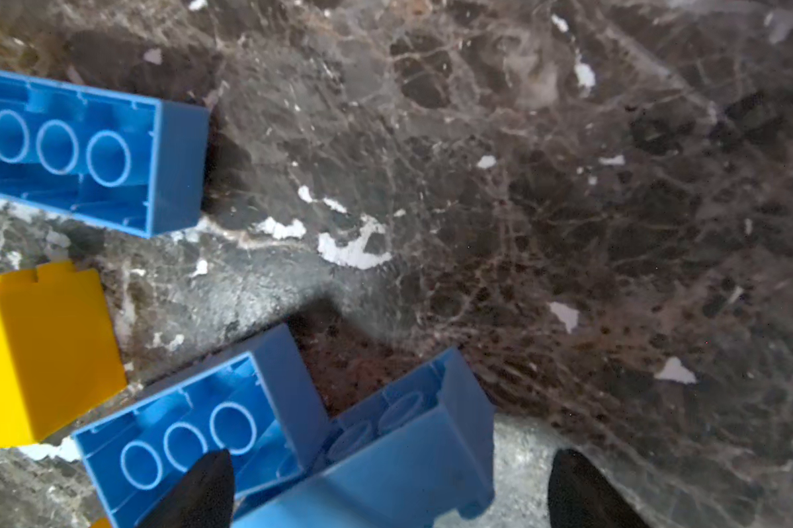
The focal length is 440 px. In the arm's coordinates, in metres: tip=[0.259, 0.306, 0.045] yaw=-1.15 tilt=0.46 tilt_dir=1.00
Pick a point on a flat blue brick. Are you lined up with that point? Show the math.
Flat blue brick: pixel (198, 428)
Spot straight below the gripper: (383, 473)
Gap right in the image ≈ -0.053 m
Gap up in the image ≈ -0.003 m
Image right, in the arm's axes = (cos(yaw), sin(yaw)) = (cos(-1.15), sin(-1.15)) = (0.408, -0.913)
Image up, in the arm's axes = (-sin(yaw), cos(yaw)) = (0.913, 0.408)
Move = gap right × image right + gap up × image up = -0.053 × (0.408, -0.913) + (-0.003) × (0.913, 0.408) = (-0.024, 0.047) m
Target = tip + move = (0.259, 0.306) + (-0.024, 0.047) = (0.235, 0.353) m
Length of the move = √((-0.024)² + 0.047²) = 0.053 m
Lined up (within 0.02 m)? 0.053 ≥ 0.02, so no
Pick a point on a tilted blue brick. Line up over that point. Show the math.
Tilted blue brick: pixel (411, 428)
Spot straight below the gripper: (383, 473)
Gap right in the image ≈ 0.006 m
Gap up in the image ≈ 0.011 m
Image right, in the arm's axes = (cos(yaw), sin(yaw)) = (cos(-1.15), sin(-1.15)) = (0.408, -0.913)
Image up, in the arm's axes = (-sin(yaw), cos(yaw)) = (0.913, 0.408)
Move = gap right × image right + gap up × image up = 0.006 × (0.408, -0.913) + 0.011 × (0.913, 0.408) = (0.012, -0.001) m
Target = tip + move = (0.259, 0.306) + (0.012, -0.001) = (0.271, 0.305) m
Length of the move = √(0.012² + (-0.001)²) = 0.012 m
Already lined up (within 0.02 m)? 0.012 < 0.02, so yes
